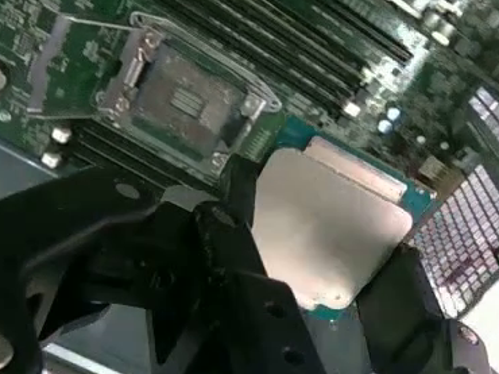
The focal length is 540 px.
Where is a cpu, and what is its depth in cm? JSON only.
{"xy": [332, 220], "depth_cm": 14.2}
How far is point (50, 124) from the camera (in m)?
0.354
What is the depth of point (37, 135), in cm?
35.8
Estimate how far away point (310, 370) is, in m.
0.077
